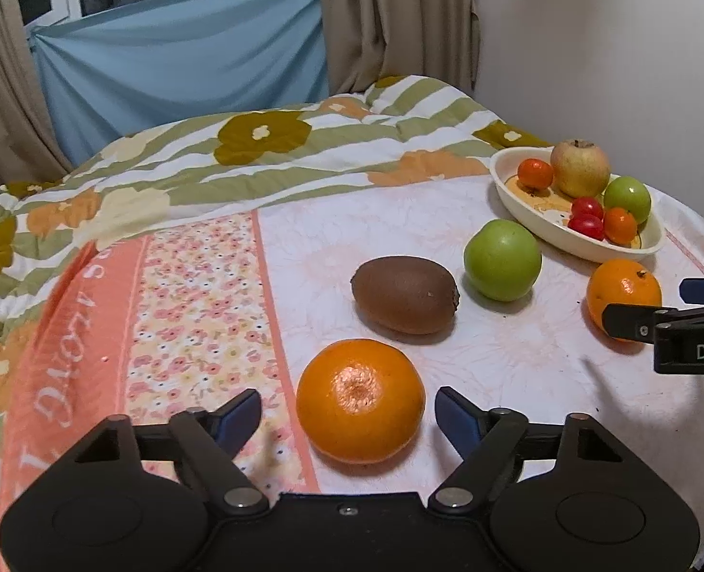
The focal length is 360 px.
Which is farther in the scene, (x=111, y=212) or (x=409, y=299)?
(x=111, y=212)

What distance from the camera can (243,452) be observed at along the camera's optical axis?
0.532ft

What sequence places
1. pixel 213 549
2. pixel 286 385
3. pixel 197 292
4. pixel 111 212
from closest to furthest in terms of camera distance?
pixel 213 549 < pixel 286 385 < pixel 197 292 < pixel 111 212

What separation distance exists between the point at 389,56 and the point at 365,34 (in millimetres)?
119

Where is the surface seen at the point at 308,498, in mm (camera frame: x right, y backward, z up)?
(-8, -60, -41)

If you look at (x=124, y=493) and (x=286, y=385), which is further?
(x=286, y=385)

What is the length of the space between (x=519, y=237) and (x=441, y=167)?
23.30 inches

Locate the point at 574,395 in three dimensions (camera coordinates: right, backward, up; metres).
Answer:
(0.134, -0.177, -0.063)

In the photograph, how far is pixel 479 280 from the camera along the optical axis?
22.0cm

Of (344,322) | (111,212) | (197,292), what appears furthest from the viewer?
(111,212)

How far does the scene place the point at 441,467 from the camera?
155 millimetres

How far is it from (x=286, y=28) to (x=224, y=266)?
133.5 cm

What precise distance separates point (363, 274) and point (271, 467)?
0.121 metres

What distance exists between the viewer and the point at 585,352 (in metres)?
0.198

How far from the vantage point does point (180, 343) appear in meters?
0.214

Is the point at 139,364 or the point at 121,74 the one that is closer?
the point at 139,364

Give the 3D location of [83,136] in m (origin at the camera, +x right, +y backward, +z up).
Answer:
(-1.087, -1.057, 0.639)

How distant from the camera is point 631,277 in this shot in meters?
0.183

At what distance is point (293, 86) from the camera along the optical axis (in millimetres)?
1304

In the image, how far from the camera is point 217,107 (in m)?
1.237

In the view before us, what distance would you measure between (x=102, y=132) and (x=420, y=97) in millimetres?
1222

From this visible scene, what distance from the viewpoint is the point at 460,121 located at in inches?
38.89

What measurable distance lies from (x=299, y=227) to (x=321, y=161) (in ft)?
1.732
